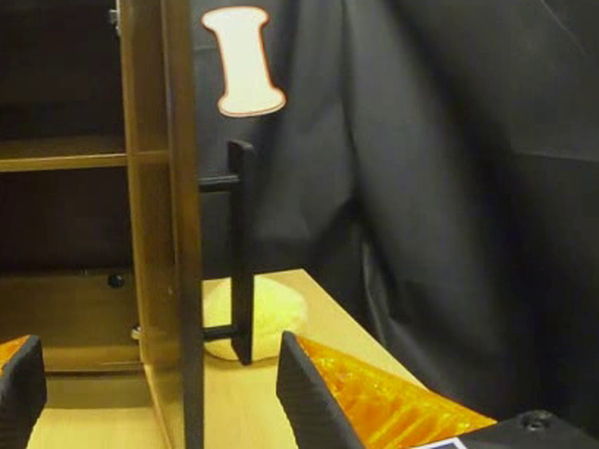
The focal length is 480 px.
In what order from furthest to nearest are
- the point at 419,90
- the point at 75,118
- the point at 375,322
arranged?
1. the point at 375,322
2. the point at 419,90
3. the point at 75,118

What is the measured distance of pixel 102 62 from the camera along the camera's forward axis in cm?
69.8

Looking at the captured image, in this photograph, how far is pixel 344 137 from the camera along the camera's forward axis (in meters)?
1.322

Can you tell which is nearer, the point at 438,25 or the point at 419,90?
the point at 438,25

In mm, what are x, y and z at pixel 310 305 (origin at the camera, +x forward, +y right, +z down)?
(920, 27, 180)

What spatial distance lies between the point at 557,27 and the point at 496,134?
0.245 m

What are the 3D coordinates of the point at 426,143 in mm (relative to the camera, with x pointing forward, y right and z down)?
(1035, 293, -193)

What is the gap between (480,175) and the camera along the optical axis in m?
0.887

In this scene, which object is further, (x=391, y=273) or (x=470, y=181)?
(x=391, y=273)

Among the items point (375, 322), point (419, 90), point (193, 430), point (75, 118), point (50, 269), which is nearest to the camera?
point (193, 430)

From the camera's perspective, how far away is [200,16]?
115.5 cm

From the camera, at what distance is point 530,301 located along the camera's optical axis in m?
0.809

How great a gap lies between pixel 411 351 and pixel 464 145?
1.852 ft

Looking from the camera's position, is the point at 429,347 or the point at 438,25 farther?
the point at 429,347

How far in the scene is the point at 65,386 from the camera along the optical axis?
1.985ft

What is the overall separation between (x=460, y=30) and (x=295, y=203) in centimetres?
73.0

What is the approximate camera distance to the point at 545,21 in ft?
2.013

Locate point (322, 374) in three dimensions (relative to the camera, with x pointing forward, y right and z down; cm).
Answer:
(13.0, 0.9, 4.8)

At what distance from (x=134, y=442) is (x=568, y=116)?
780mm

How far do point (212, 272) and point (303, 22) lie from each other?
0.857 m

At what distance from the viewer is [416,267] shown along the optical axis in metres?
1.098

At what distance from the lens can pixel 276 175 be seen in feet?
4.396

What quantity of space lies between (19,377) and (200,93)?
118.5cm
